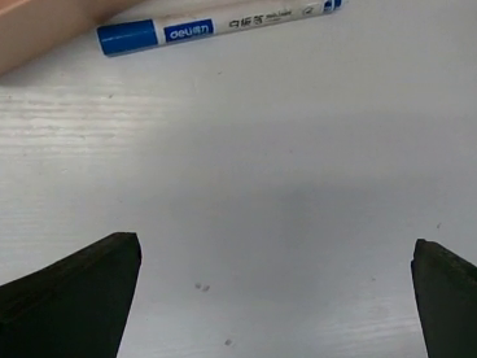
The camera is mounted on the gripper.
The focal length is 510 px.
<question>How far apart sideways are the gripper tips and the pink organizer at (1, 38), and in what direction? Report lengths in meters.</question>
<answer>left: 0.123 m</answer>
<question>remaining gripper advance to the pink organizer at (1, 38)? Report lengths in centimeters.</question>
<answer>around 10.9 cm</answer>
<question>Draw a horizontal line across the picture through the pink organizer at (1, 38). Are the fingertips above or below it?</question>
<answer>below</answer>
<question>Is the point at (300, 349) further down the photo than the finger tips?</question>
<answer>yes</answer>
